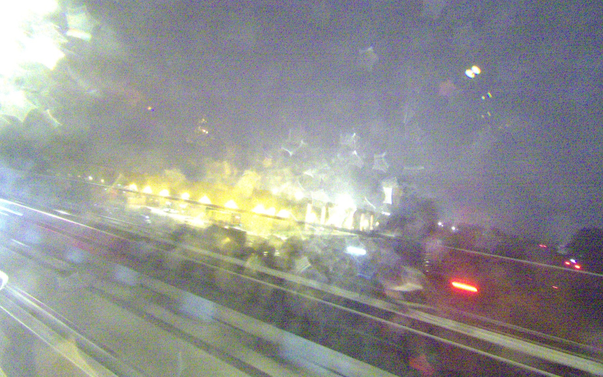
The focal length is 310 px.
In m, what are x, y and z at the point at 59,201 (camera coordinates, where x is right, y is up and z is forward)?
(-7.77, -0.41, 10.09)

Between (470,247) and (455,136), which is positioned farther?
(470,247)

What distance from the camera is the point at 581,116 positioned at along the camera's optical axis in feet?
4.20

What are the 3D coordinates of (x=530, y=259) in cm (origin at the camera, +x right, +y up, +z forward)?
(299, -89, 407)

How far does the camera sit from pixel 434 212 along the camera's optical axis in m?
3.67

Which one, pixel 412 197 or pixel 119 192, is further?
pixel 119 192

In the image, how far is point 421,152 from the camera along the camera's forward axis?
3.68 m

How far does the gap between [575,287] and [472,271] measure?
43.4 inches

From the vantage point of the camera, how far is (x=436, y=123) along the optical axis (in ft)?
12.1

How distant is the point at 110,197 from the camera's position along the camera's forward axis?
8864mm

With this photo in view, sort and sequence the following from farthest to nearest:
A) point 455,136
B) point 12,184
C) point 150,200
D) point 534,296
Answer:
point 534,296 → point 12,184 → point 150,200 → point 455,136

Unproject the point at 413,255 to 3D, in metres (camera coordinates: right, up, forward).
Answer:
(1.33, -0.76, 3.69)

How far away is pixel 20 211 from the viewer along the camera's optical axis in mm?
4824

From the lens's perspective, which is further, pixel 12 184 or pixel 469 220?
pixel 12 184

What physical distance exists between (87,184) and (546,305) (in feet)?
220

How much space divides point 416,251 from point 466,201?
777 mm

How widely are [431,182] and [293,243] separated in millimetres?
2895

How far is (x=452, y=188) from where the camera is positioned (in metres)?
3.62

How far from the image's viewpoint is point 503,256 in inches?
164

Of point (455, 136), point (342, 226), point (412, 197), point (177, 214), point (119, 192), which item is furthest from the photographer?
point (119, 192)

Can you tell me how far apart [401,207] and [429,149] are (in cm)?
75

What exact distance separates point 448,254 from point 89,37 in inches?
146

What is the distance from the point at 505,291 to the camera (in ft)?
200
